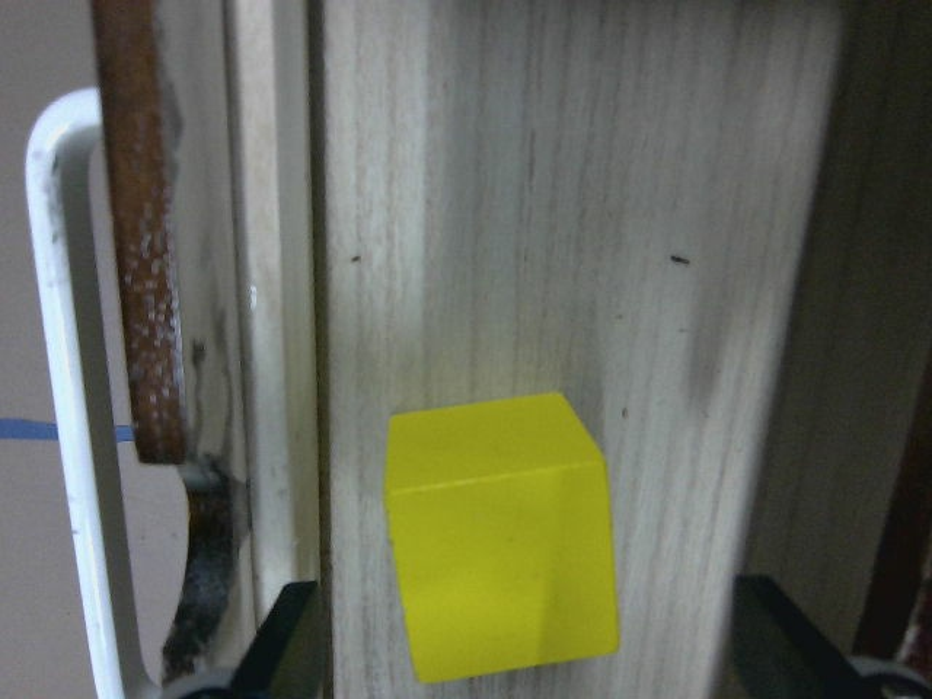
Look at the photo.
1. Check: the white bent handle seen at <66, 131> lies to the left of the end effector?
yes
